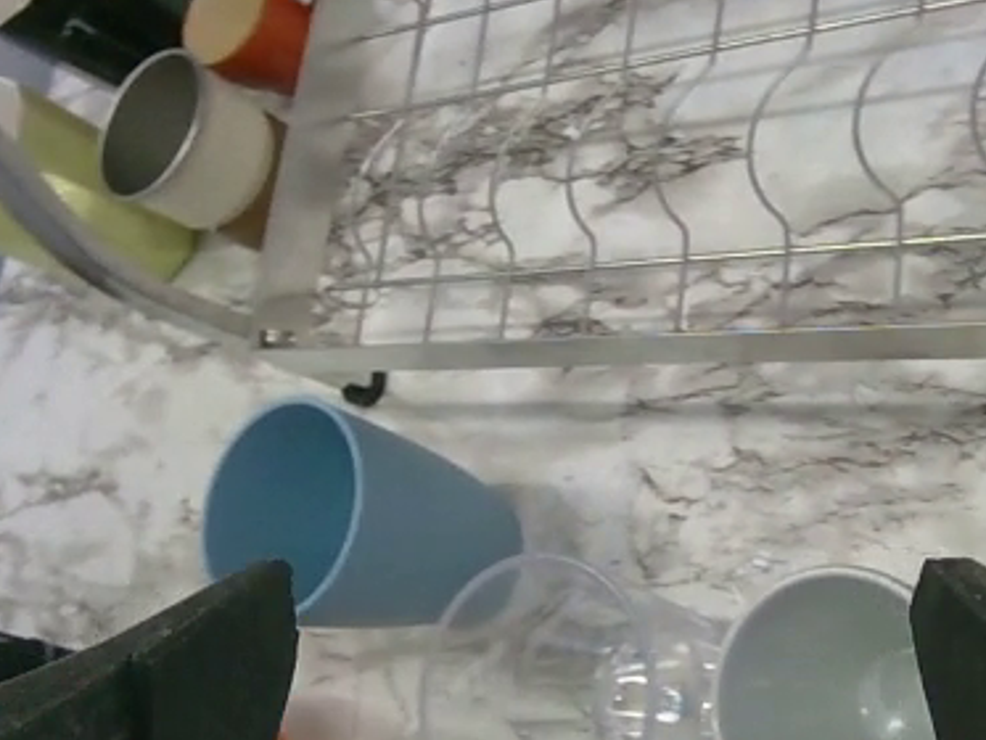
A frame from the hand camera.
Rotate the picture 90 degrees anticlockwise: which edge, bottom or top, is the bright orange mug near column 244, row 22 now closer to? Bottom.
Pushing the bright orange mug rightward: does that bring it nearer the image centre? Yes.
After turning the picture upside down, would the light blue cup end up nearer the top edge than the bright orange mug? Yes.
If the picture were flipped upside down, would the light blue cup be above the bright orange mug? Yes.
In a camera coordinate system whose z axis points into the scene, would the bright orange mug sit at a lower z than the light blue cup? No.
